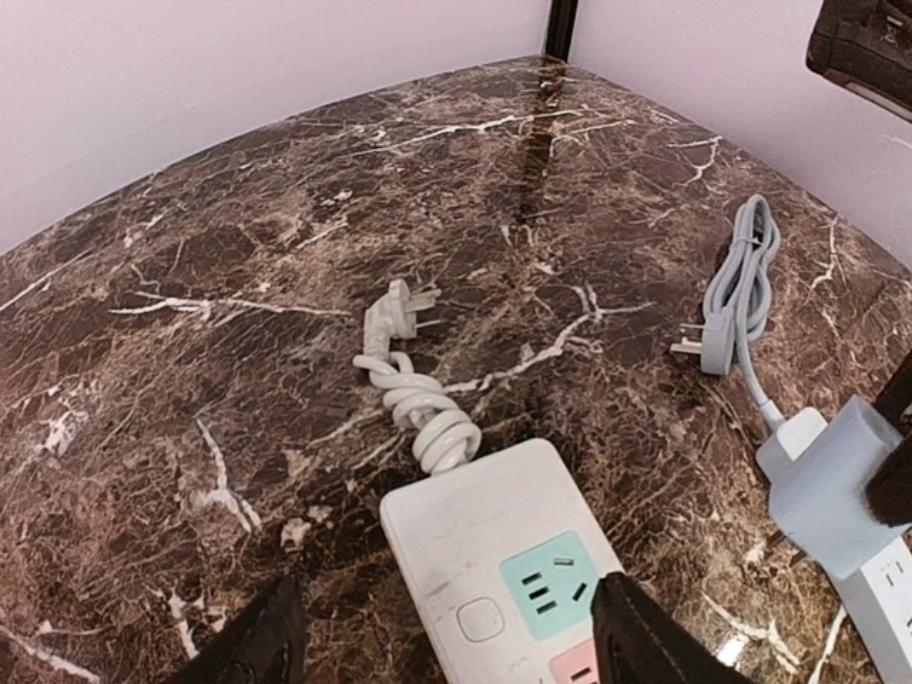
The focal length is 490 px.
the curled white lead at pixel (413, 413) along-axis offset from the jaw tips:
0.124 meters
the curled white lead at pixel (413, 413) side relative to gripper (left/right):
left
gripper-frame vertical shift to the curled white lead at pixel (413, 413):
down: 0.030 meters
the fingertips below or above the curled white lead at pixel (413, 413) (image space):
below
